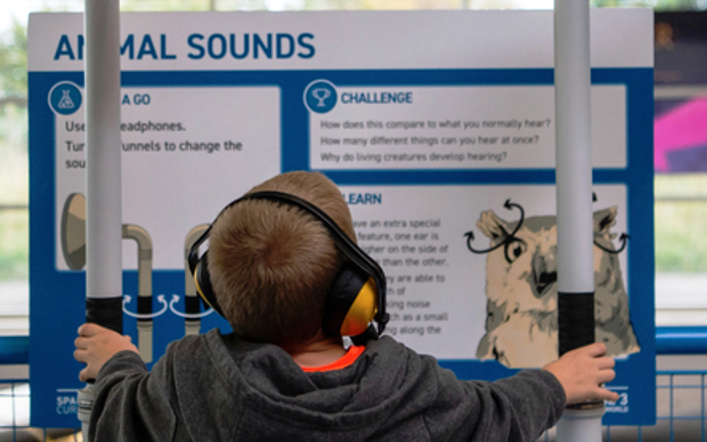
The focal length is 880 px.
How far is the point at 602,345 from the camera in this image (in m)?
1.41

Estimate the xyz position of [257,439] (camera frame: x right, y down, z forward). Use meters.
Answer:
(-0.11, 0.25, 1.02)

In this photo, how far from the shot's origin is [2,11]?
6959 mm

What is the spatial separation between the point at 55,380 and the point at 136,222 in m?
0.35

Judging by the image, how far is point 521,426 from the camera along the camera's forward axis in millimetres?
1185

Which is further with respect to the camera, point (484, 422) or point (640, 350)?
point (640, 350)

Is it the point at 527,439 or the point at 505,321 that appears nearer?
the point at 527,439

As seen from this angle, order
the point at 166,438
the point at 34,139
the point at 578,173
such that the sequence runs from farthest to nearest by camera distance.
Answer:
the point at 34,139
the point at 578,173
the point at 166,438

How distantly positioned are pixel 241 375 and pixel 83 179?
0.86m

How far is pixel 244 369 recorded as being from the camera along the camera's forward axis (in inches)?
41.3

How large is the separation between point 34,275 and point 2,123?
593cm

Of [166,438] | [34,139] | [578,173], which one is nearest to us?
[166,438]

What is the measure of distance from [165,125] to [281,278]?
2.51 feet

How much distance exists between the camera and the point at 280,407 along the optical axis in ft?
3.30

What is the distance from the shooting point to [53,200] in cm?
173

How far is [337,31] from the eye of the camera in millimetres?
1728

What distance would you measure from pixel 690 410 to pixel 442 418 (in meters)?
5.33

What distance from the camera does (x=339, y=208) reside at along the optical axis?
1.12 m

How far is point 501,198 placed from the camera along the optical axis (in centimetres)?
176

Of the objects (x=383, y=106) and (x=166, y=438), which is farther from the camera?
(x=383, y=106)

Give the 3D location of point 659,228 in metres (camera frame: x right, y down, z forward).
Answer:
(2.57, 0.06, 7.59)

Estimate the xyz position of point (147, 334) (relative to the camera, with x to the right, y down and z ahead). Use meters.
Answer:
(-0.41, 0.23, 1.75)

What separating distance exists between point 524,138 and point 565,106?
14.4 inches
